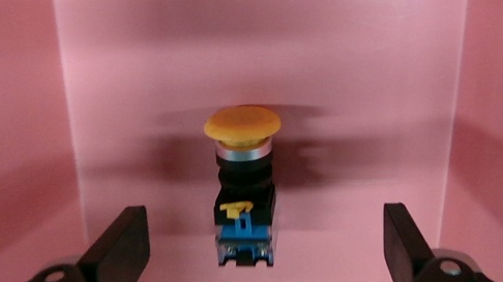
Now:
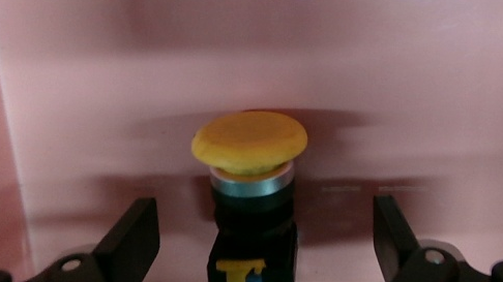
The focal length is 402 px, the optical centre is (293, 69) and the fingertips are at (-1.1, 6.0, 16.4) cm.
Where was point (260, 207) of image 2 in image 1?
[249, 168]
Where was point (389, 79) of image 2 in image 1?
[340, 75]
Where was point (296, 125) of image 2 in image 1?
[273, 115]
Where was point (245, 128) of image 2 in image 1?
[239, 117]
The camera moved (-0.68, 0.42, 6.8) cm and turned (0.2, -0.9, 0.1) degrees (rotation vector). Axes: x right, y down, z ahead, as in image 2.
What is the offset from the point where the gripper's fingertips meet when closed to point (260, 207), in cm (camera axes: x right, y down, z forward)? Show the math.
Same point in image 1: (249, 168)
Lens distortion: small
With the camera's turn undone = (249, 168) rotated by (-0.2, 0.9, -0.1) degrees = (256, 169)
Shift in y = 169 - 207 = -38 px
Pixels from centre = 169 - 69 = 100 px
Depth = (focal length × move down - pixels from centre × move ahead) / shift = (402 × 0.42 - 100 × 6.8) / (-38) = (168.84 - 680) / (-38) = -511.16 / (-38) = 13.5 cm
Right of the camera = (x - centre x) × depth / focal length = (260 - 293) × 13.5 / 402 = -1.1 cm
Down from the camera = (y - centre y) × depth / focal length = (207 - 69) × 13.5 / 402 = 4.6 cm
From the fingertips = (right, down, depth) - fingertips = (-1.1, 4.6, 13.5) - (-1.1, 6.0, 16.4) = (0.0, -1.4, -2.9) cm
Would the fingertips close on that exact spot? maybe
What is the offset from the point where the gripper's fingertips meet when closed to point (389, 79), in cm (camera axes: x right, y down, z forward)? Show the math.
Same point in image 1: (340, 75)
Lens distortion: small
With the camera's turn undone = (340, 75) rotated by (-0.2, 0.9, -0.1) degrees = (346, 76)
Shift in x = 346 - 389 = -43 px
Pixels from centre = 346 - 293 = 53 px
Depth = (focal length × move right - pixels from centre × move ahead) / shift = (402 × (-0.68) - 53 × 6.8) / (-43) = (-273.36 - 360.4) / (-43) = -633.76 / (-43) = 14.7 cm
Right of the camera = (x - centre x) × depth / focal length = (389 - 293) × 14.7 / 402 = 3.5 cm
Down from the camera = (y - centre y) × depth / focal length = (79 - 69) × 14.7 / 402 = 0.4 cm
From the fingertips = (right, down, depth) - fingertips = (3.5, 0.4, 14.7) - (-1.1, 6.0, 16.4) = (4.6, -5.6, -1.7) cm
Would the fingertips close on that exact spot? no
